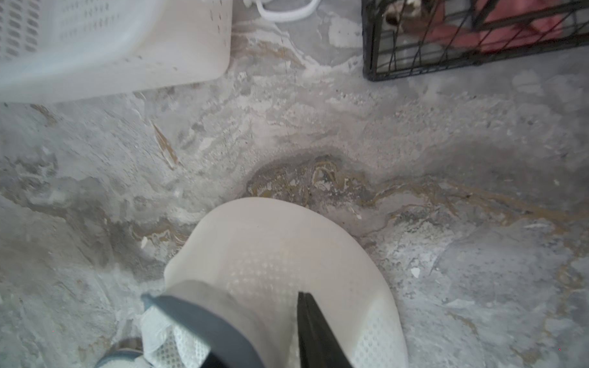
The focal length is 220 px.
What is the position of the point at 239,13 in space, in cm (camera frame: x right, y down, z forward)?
(-5.1, -14.5, 19.2)

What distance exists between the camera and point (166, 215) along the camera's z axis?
20.9 centimetres

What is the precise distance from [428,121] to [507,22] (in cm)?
5.3

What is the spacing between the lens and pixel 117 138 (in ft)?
0.763

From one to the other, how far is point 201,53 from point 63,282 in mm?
321

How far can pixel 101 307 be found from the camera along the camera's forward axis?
9.05 inches

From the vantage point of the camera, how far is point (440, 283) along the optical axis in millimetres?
146

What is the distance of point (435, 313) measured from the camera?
146mm

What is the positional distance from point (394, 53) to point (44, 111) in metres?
0.435

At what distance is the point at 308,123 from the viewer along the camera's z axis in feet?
0.569

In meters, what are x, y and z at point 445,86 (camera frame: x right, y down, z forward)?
(0.098, -0.059, 0.149)

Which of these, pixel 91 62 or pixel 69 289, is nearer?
pixel 91 62

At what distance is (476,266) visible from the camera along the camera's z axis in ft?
0.465

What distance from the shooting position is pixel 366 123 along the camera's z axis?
162 mm

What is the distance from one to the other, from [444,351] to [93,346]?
342mm

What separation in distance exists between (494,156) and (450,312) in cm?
9.4

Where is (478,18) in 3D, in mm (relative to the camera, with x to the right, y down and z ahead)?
(91, -77, 115)

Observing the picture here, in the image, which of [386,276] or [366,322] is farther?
[386,276]

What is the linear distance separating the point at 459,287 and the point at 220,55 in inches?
8.79

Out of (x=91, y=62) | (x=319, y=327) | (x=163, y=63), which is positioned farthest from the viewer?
(x=163, y=63)

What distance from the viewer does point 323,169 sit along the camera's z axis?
169 millimetres

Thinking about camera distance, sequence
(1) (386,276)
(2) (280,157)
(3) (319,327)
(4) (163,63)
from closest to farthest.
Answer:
(3) (319,327) → (4) (163,63) → (1) (386,276) → (2) (280,157)

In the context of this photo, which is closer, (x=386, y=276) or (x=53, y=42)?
(x=386, y=276)
